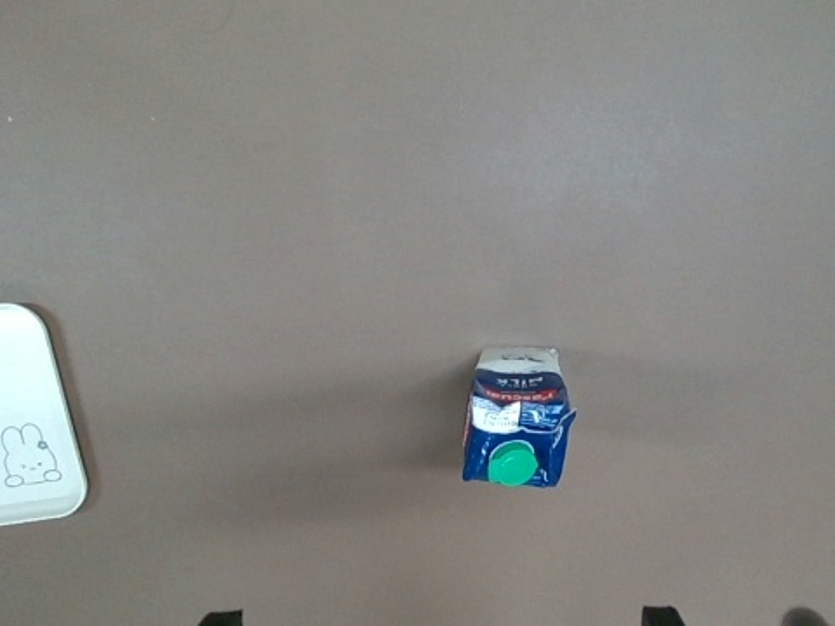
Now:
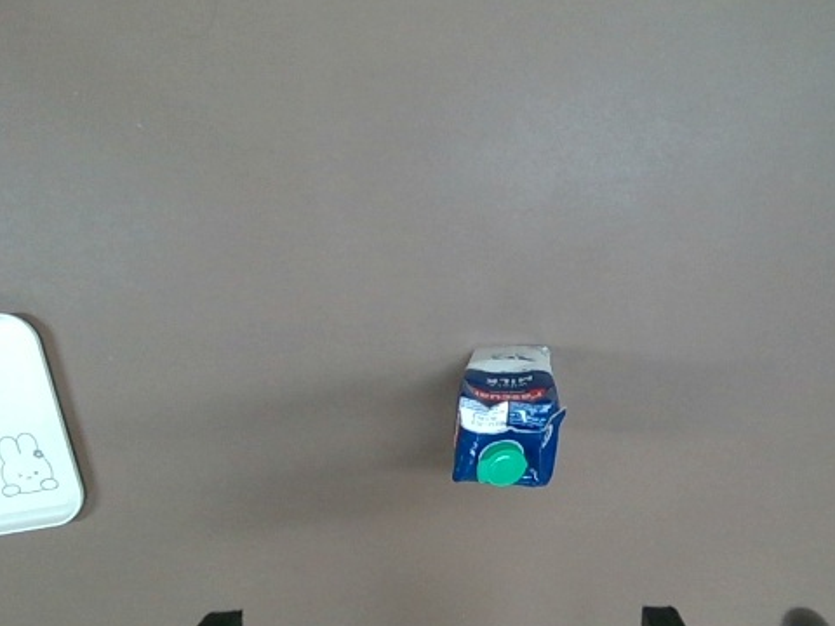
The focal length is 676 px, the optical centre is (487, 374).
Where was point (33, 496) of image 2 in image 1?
[36, 487]
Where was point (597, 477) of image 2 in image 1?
[602, 479]
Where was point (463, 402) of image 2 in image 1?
[476, 402]
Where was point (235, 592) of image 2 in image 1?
[235, 589]
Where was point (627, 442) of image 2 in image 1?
[632, 445]
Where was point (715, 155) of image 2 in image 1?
[726, 162]
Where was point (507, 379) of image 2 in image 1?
[517, 380]
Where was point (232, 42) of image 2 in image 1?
[248, 37]
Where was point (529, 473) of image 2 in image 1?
[539, 474]
